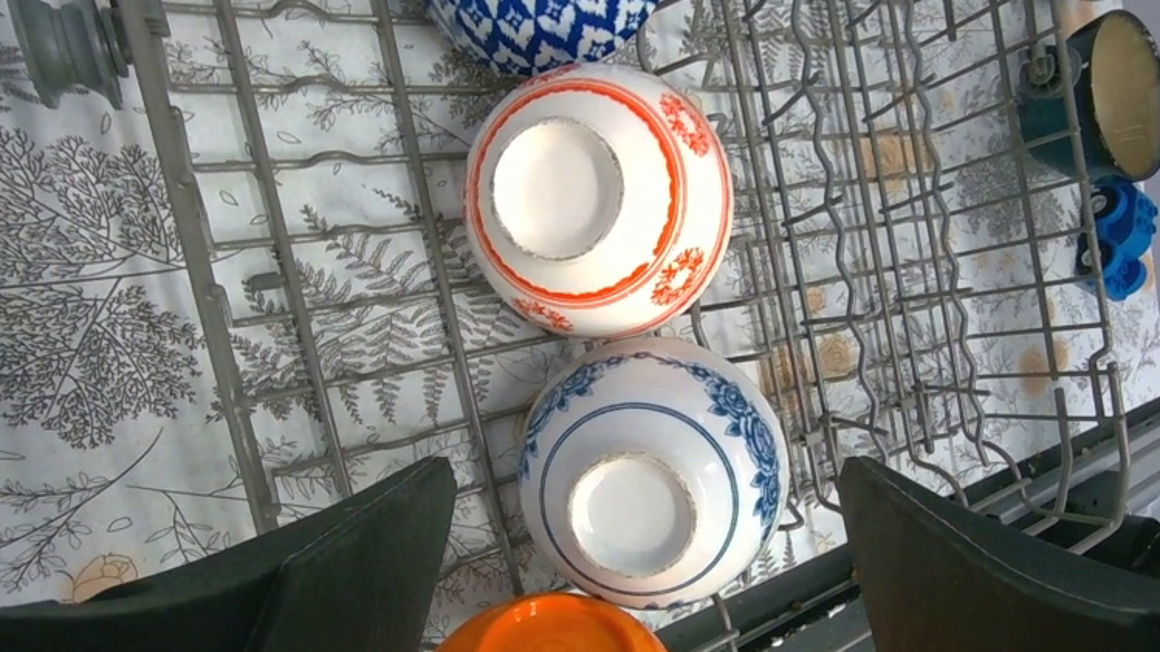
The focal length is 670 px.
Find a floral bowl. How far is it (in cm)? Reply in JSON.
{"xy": [654, 460], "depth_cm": 23.5}
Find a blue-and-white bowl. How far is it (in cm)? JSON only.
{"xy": [522, 34], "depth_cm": 25.3}
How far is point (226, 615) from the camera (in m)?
0.070
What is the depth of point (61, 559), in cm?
22.2
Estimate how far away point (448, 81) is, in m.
0.293
